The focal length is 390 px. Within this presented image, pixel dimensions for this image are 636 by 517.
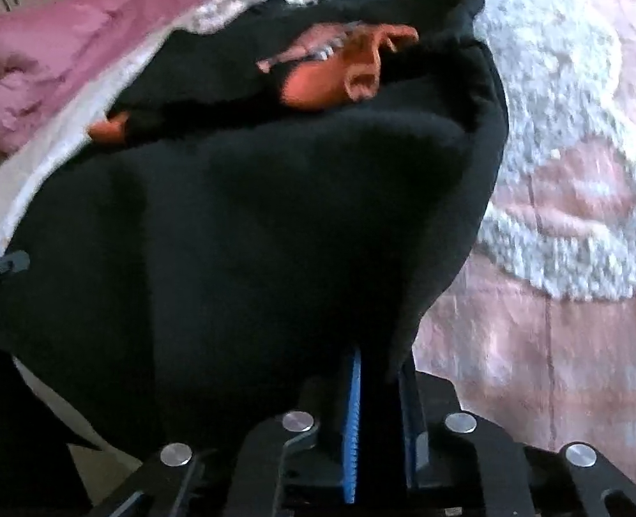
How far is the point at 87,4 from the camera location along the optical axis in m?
0.718

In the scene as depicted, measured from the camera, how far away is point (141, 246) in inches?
7.82

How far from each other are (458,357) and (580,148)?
0.342 ft

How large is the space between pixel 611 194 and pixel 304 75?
0.176 metres

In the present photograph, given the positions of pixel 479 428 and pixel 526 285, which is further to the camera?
pixel 526 285

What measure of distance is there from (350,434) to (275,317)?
8.1 centimetres

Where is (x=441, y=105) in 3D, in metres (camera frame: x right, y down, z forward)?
(0.057, -0.073, 0.171)

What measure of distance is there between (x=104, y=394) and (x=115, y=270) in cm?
7.0

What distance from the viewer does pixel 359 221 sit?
154mm

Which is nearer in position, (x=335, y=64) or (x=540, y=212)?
(x=540, y=212)

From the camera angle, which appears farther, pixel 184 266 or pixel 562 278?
pixel 184 266

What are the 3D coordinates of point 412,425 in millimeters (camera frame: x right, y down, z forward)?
(19, 36, 78)

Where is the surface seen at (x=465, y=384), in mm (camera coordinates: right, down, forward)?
(48, 42, 119)

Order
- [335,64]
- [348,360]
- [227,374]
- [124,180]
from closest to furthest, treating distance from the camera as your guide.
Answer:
[348,360], [227,374], [335,64], [124,180]

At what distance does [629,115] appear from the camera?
0.431 ft

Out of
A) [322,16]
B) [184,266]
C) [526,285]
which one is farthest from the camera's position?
[322,16]

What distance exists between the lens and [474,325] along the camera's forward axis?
12.5 cm

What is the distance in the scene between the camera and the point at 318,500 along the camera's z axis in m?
0.065

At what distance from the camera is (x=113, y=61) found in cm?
81.0

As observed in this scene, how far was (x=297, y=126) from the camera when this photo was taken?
20.0cm

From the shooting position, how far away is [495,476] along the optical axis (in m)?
0.057

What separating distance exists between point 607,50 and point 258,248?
226 mm

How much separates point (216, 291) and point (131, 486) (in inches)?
4.37
